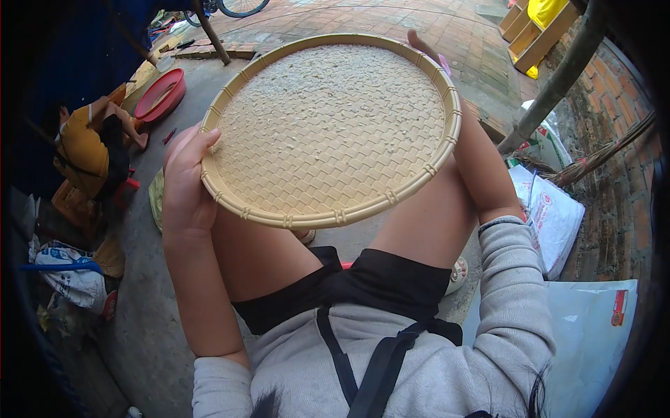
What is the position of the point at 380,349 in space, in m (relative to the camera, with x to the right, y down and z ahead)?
(0.043, 0.152, 0.190)

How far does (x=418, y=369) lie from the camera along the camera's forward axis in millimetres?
149

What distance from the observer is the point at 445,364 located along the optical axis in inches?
5.85

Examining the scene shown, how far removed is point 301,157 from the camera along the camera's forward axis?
0.575 feet

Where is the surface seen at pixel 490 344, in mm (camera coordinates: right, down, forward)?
(150, 136, 141)

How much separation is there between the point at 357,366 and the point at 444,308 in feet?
1.89

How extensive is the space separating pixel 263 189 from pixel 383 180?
0.10m

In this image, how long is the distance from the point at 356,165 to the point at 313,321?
21.6cm

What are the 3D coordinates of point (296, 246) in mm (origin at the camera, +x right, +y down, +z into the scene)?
(-76, 68, 368)

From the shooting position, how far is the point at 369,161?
16.6 cm

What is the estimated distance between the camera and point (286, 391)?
0.15 metres

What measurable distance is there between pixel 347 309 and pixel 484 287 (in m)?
0.20

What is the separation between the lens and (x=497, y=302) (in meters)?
0.18

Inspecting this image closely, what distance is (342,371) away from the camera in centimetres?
17.2

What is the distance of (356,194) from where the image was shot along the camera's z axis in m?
0.16

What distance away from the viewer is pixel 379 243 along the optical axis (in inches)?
15.73

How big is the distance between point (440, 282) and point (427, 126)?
0.956ft
